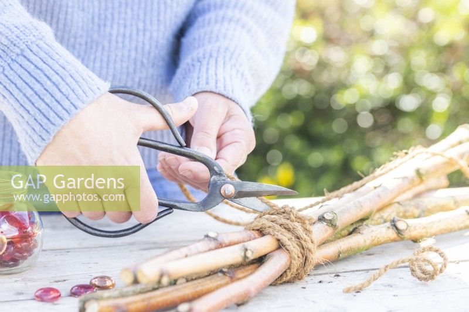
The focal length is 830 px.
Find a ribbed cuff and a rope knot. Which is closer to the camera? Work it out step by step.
Ribbed cuff: pixel (214, 77), depth ≈ 73.1 cm
Rope knot: pixel (289, 238), depth ≈ 58.3 cm
Comparison: 58.3 < 73.1
Closer to the camera: rope knot
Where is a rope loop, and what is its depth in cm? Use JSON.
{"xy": [414, 267], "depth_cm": 58.9}
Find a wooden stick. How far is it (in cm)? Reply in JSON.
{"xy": [170, 293], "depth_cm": 51.4}
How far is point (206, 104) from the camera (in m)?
0.702
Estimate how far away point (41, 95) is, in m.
0.570
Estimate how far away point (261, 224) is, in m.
0.593
